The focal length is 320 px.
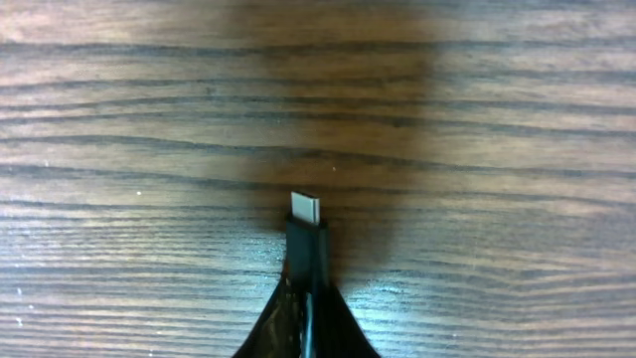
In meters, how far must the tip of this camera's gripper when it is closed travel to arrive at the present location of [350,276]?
0.012

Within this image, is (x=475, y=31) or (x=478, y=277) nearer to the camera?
(x=475, y=31)

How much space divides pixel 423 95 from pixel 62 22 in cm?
8.4

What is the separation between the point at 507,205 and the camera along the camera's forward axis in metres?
0.083

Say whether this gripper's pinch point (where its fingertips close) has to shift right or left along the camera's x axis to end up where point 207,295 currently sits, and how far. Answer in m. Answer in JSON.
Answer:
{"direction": "left", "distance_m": 0.034}

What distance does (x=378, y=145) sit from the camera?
0.079 metres

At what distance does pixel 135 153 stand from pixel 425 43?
0.076 meters

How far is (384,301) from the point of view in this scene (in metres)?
0.098

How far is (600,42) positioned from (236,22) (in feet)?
0.254

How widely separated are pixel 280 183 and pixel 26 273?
91mm

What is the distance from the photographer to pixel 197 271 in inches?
3.87

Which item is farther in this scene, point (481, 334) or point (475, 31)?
point (481, 334)

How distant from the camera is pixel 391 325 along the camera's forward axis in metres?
0.102

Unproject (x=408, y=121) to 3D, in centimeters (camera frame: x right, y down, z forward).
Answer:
(2.2, -1.3, 7.6)

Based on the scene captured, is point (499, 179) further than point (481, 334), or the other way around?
point (481, 334)

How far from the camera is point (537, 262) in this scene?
9.0 cm

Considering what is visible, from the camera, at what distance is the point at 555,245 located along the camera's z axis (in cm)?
8.7

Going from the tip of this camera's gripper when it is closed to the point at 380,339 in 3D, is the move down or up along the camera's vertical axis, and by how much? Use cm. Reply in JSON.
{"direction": "down", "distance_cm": 1.8}

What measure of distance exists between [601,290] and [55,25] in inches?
6.21

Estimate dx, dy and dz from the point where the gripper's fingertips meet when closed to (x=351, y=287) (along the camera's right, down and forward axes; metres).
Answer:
(0.011, -0.002, 0.002)

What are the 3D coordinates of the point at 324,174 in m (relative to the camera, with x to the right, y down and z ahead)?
(0.002, -0.001, 0.083)

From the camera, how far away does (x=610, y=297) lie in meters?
0.093

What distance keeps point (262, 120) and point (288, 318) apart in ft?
0.150

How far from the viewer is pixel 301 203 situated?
0.280 ft

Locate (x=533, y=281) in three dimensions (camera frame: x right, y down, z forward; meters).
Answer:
(0.063, 0.030, 0.092)
